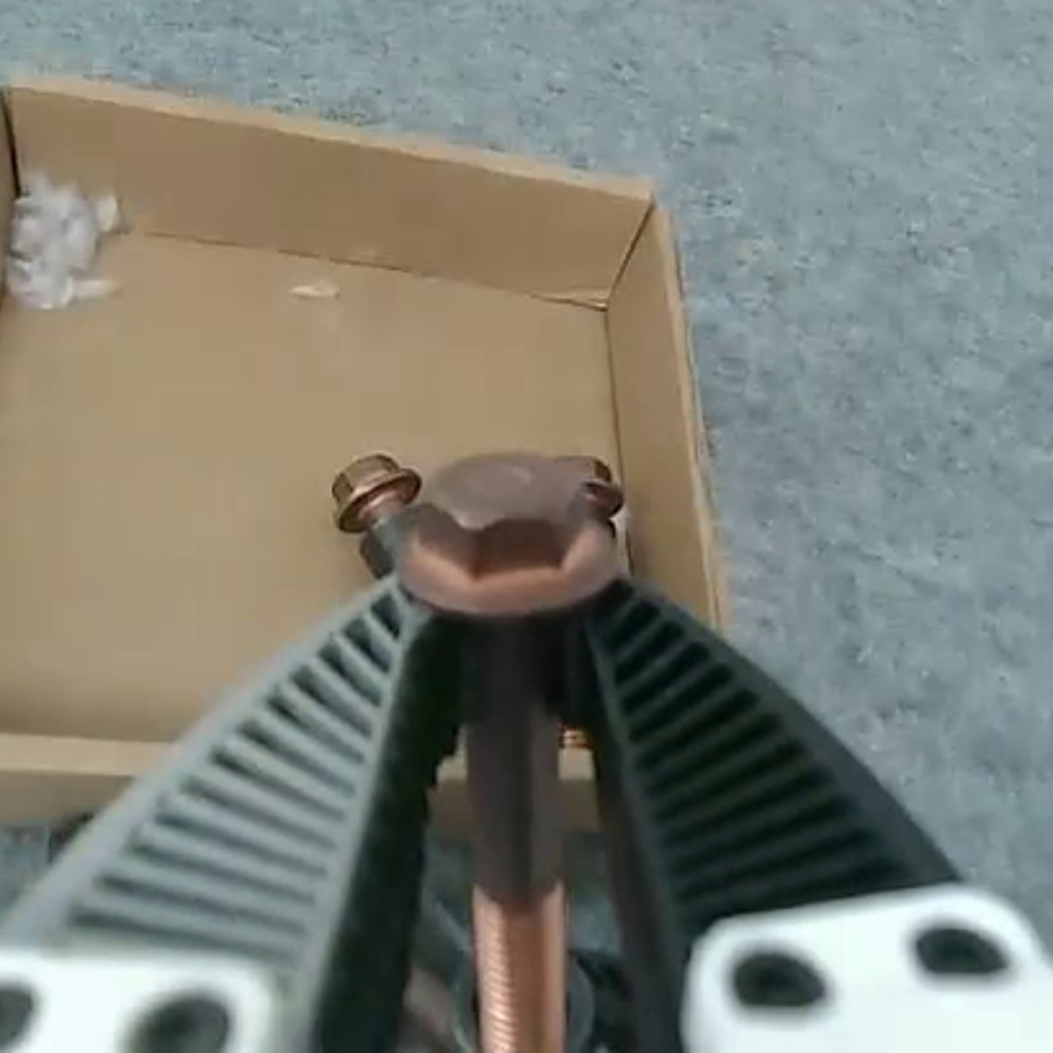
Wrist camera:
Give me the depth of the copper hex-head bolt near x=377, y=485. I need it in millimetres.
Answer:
251 mm.
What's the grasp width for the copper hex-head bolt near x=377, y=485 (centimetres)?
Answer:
Best guess: 1.7 cm.
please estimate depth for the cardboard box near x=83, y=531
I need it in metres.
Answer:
The camera is 0.243 m from the cardboard box near x=83, y=531.
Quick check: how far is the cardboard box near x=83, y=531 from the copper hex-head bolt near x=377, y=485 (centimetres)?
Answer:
Close to 6.1 cm.
